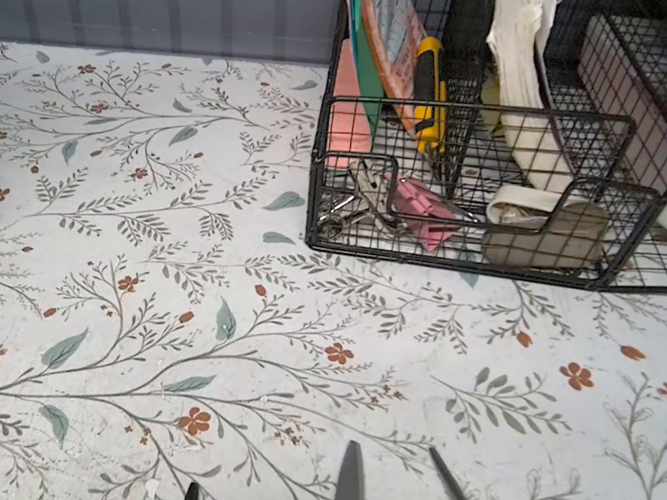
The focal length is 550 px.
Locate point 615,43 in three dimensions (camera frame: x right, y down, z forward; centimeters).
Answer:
(18.1, -12.6, 42.6)

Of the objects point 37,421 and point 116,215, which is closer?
point 37,421

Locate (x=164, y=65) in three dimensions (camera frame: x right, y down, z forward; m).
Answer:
(-0.173, -0.172, 0.546)

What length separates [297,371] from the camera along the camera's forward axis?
12.06 inches

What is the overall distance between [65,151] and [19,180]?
1.87 inches

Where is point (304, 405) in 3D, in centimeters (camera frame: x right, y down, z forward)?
(-1.7, 7.8, 29.2)

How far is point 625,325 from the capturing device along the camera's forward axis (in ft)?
1.193

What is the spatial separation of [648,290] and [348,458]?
0.735 ft

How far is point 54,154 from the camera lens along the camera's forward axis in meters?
0.426

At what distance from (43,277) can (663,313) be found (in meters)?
0.387

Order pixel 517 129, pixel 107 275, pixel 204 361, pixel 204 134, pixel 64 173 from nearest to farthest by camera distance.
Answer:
1. pixel 204 361
2. pixel 107 275
3. pixel 517 129
4. pixel 64 173
5. pixel 204 134

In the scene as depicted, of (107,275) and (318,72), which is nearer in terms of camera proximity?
(107,275)

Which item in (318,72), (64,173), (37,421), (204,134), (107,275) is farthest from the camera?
(318,72)

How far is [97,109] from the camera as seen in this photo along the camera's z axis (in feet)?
1.576

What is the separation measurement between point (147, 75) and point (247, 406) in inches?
14.47

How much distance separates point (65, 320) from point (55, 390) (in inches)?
1.93

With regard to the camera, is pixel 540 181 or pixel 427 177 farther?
pixel 427 177

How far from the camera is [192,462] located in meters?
0.258

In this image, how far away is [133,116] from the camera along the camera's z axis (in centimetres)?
47.7

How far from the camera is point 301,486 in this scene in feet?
0.848

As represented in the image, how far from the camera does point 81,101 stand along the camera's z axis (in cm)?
48.7

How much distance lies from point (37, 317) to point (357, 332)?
0.643ft

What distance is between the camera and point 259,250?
0.374 meters
